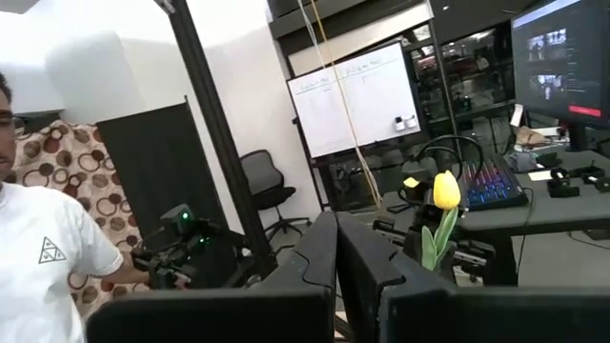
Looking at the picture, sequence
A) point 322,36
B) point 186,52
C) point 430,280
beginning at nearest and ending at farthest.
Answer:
1. point 430,280
2. point 186,52
3. point 322,36

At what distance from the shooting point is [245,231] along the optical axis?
0.668 metres

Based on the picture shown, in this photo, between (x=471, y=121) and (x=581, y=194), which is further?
(x=471, y=121)

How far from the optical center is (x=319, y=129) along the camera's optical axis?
320.1 centimetres

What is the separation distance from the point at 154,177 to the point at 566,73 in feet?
7.682

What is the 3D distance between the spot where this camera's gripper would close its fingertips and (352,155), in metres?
3.170

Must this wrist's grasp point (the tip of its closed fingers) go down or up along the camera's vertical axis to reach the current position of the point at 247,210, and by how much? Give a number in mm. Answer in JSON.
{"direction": "down", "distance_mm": 64}

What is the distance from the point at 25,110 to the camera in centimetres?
260.0

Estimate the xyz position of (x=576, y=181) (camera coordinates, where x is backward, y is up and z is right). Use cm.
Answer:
(-88.6, -3.0, 76.9)

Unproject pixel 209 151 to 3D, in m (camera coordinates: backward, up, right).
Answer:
(-2.793, 0.182, -0.917)

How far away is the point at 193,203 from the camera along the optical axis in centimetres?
246.9

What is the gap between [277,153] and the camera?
3.595m

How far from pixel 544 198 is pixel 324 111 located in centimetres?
243.3

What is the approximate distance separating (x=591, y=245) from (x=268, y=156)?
2.913 m

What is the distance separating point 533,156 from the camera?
105.2 centimetres

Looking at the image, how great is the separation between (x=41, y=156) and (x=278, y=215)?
2.367 metres

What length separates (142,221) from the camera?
7.081 ft

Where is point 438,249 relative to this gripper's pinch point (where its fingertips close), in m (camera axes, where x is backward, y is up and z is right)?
(-0.333, -0.094, 0.173)

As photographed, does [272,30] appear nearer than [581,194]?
No

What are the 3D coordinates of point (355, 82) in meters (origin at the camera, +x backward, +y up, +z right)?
(-2.974, 0.853, 0.436)

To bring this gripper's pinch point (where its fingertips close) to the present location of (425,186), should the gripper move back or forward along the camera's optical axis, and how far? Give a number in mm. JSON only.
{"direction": "forward", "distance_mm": 410}

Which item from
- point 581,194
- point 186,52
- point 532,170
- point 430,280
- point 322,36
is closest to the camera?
point 430,280

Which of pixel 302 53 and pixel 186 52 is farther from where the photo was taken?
pixel 302 53

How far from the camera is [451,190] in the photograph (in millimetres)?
379

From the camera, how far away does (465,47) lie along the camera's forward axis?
3.054m

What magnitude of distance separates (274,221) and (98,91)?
219.5 cm

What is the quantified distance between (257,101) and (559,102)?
9.914ft
